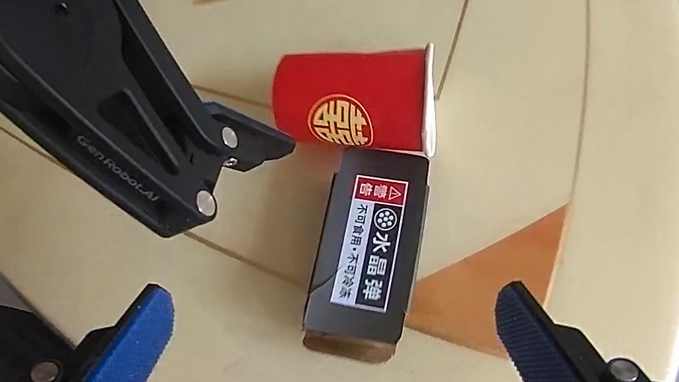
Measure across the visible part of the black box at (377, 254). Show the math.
Real size ≈ 5.0 cm
Edges: (319, 242), (417, 263)
Size in the image = √((417 − 319)² + (263 − 242)²) = 100 px
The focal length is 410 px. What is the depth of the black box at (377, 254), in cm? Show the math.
Distance from the camera = focal length × real size / size in the image = 410 × 5.0 / 100 = 20.5 cm
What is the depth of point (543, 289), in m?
0.202
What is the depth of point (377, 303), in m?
0.190
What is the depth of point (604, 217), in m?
0.208
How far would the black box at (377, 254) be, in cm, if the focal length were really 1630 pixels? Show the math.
Distance from the camera = focal length × real size / size in the image = 1630 × 5.0 / 100 = 81.5 cm
